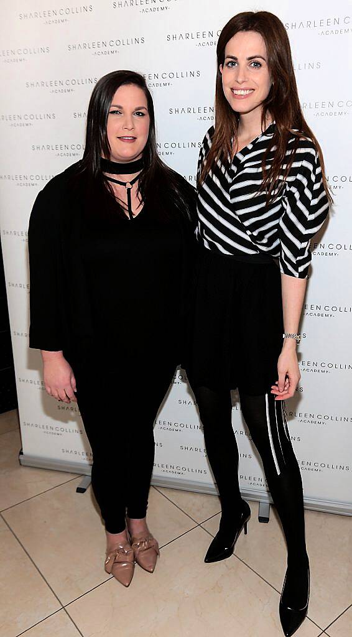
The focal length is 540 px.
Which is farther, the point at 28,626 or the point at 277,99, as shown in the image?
the point at 28,626

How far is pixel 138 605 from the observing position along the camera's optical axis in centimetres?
177

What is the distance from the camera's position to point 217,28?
1715 millimetres

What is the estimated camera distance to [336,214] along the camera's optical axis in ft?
5.90

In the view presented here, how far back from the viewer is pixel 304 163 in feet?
4.50

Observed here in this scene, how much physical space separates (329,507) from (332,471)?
0.16 meters

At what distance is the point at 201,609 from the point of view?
1.75 m

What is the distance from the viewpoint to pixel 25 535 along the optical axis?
208cm

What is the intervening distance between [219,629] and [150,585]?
0.28 m

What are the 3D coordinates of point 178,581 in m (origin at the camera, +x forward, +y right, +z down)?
(1.85, 0.01, 0.90)

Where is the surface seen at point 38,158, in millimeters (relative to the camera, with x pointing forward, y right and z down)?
(2045, -523, -609)

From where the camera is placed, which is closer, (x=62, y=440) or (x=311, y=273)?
(x=311, y=273)

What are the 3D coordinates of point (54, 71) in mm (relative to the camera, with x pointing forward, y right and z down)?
(1918, -433, -881)

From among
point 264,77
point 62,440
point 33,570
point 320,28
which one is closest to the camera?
point 264,77

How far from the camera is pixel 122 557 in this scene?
1872 millimetres

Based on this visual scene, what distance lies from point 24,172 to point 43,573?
1480mm

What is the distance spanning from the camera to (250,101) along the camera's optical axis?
1399 millimetres

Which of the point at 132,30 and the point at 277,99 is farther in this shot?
the point at 132,30

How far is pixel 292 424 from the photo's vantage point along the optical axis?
6.87 feet

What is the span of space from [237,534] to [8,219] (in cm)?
151

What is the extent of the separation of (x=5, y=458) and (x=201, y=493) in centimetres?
97

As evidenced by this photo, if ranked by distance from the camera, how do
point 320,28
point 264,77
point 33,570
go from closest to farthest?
point 264,77 < point 320,28 < point 33,570

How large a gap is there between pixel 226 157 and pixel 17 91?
94 centimetres
